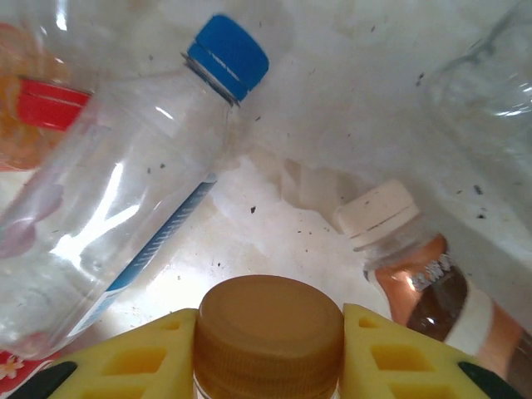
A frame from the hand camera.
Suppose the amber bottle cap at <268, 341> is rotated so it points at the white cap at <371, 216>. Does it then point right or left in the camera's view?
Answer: right
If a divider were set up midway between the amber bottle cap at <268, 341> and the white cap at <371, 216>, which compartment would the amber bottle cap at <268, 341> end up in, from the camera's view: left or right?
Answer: left
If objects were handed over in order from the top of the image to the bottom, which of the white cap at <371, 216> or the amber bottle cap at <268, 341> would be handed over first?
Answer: the white cap
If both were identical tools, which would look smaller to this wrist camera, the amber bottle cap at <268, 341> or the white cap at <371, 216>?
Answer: the white cap
